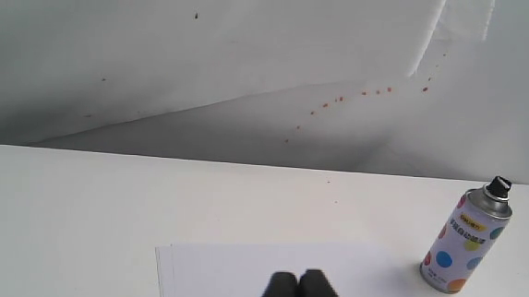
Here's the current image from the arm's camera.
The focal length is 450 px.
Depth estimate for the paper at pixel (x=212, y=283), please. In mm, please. About 517 millimeters.
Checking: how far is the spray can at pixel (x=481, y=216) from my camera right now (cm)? About 53.8 centimeters.
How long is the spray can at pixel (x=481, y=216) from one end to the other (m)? About 0.167 meters.
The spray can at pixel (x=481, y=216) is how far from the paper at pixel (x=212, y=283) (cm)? About 32.3 centimeters.
